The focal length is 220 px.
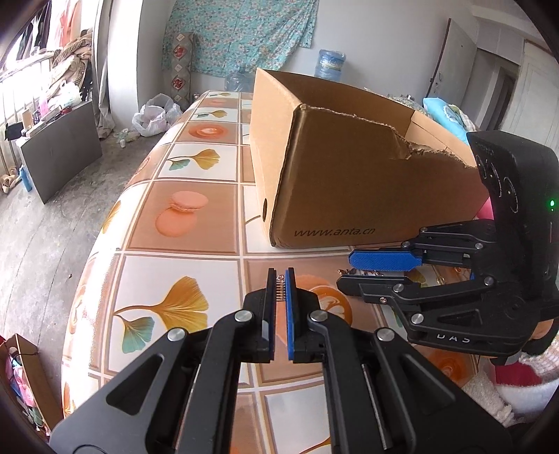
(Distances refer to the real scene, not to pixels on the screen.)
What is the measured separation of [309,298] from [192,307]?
82mm

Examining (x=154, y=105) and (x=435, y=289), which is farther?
(x=154, y=105)

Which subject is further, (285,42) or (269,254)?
(285,42)

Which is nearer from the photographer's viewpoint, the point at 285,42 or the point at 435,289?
the point at 435,289

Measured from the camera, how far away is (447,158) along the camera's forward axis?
12.7 centimetres

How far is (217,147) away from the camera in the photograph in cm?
28.3

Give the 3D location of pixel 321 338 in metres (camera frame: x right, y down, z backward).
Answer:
(0.015, 0.044, -0.072)

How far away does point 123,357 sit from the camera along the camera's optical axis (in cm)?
8.8

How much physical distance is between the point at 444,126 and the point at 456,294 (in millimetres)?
910

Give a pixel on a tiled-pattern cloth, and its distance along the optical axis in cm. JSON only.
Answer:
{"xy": [182, 217], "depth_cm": 18.1}

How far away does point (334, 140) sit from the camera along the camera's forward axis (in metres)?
0.11

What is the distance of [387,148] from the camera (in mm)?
117

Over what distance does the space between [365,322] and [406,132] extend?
0.38 metres

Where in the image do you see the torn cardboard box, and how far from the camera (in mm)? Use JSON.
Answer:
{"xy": [349, 174], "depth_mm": 129}

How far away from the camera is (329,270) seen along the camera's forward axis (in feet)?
0.56

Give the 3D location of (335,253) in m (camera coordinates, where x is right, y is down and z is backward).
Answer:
(0.049, 0.028, -0.186)

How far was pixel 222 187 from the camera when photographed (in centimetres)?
22.2

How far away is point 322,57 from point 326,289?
6.905ft

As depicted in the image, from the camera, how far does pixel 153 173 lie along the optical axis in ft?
0.72
